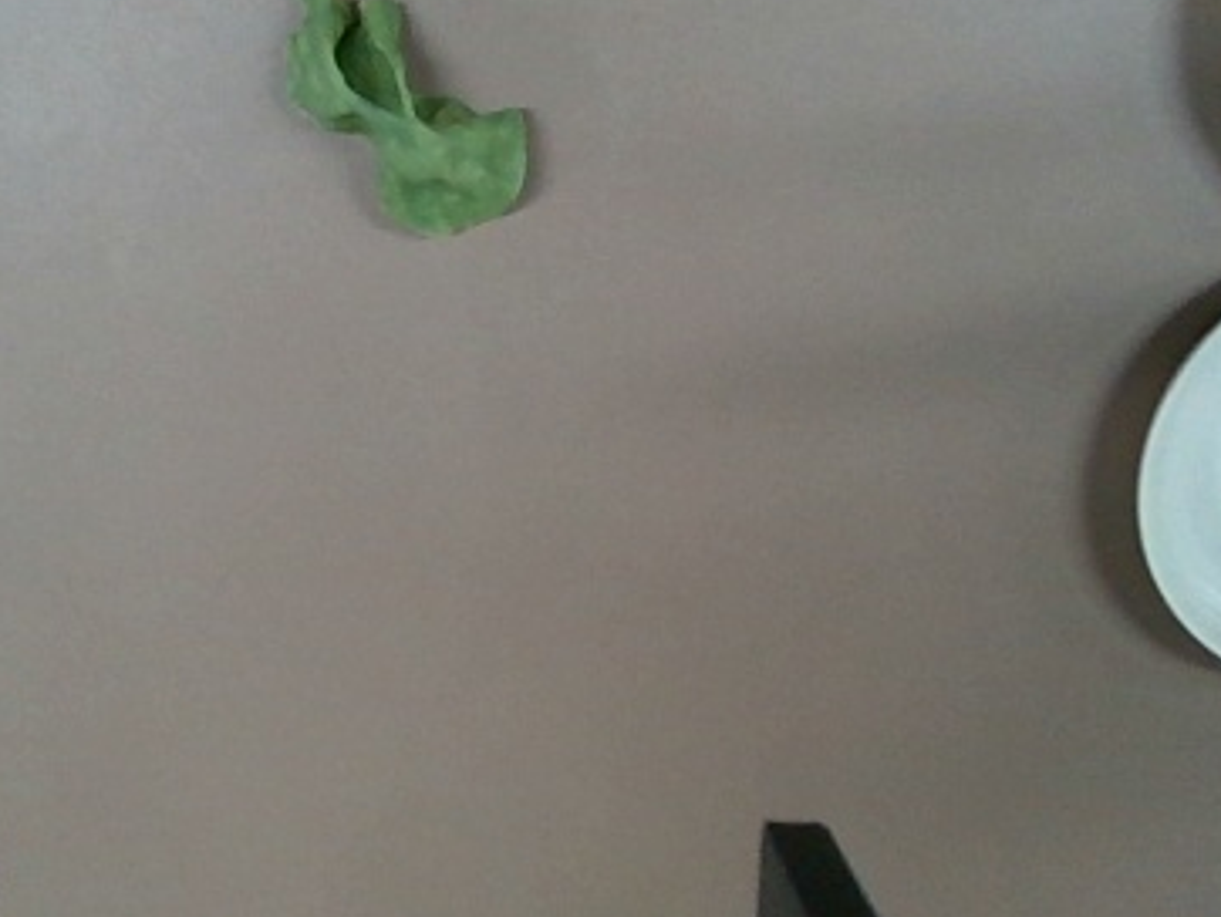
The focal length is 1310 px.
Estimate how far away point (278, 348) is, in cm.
56.5
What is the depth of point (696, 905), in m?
0.628
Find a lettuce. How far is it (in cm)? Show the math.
Pixel: (399, 136)
Edge pixels: (297, 14), (508, 213)
Span in the image = √((508 - 297)² + (213 - 14)²) = 290 px
Physical span ≈ 11.4 cm
Distance = focal length · physical span / span in the image = 1310 · 11.4 / 290 = 51.5 cm
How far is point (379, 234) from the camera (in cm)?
55.2
